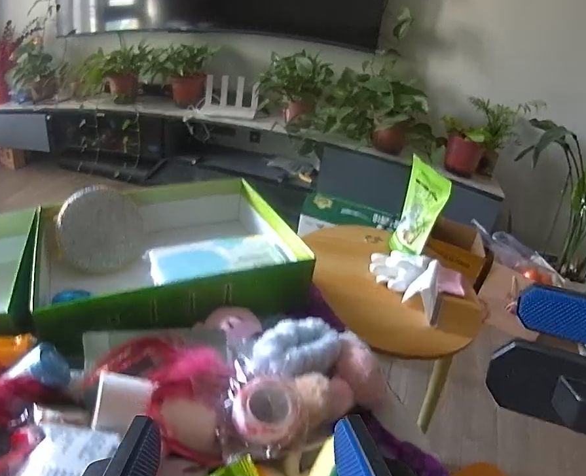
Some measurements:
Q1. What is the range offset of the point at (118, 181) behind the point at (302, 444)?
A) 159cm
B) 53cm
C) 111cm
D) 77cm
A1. A) 159cm

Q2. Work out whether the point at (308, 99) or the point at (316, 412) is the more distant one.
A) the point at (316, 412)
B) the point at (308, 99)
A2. B) the point at (308, 99)

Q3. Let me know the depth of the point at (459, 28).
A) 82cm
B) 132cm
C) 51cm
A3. B) 132cm

